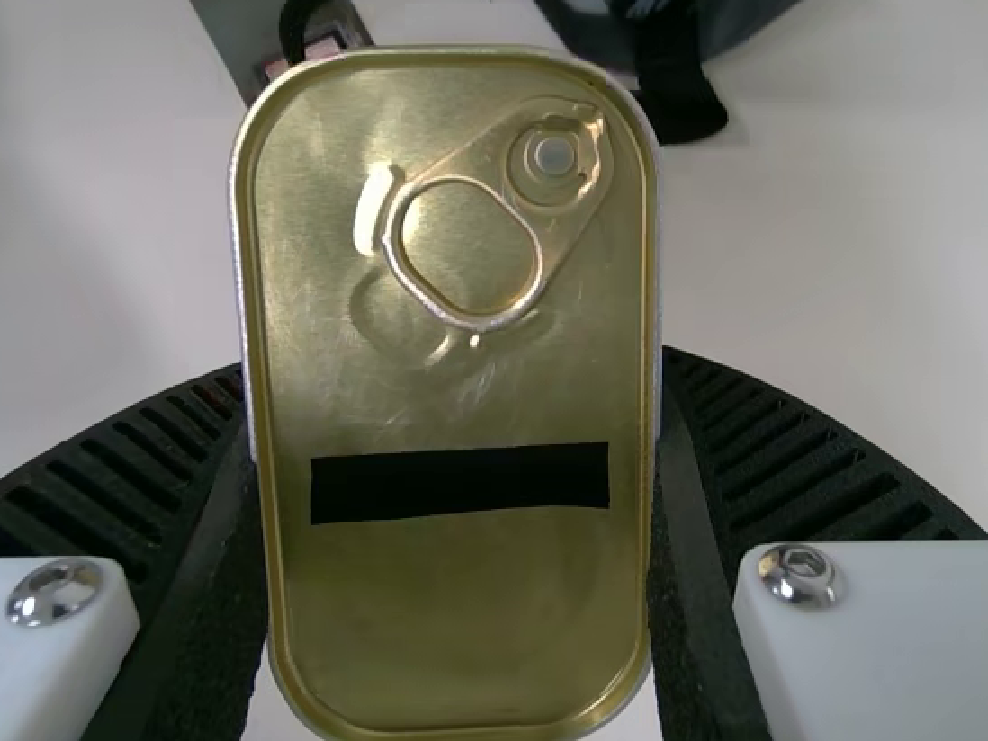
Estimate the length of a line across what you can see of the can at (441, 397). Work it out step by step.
True span ~ 5.4 cm
Opposite edges: (249, 400), (656, 395)
Span in the image = sqrt((656 - 249)**2 + (400 - 395)**2) = 407 px
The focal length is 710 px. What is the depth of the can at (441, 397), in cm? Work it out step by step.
Depth = focal length * true span / span in the image = 710 * 5.4 / 407 = 9.4 cm
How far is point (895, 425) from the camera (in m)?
0.280
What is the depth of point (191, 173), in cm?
28.1
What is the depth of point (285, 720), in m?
0.245
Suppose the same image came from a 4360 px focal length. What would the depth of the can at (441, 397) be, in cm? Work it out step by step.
Depth = focal length * true span / span in the image = 4360 * 5.4 / 407 = 57.8 cm
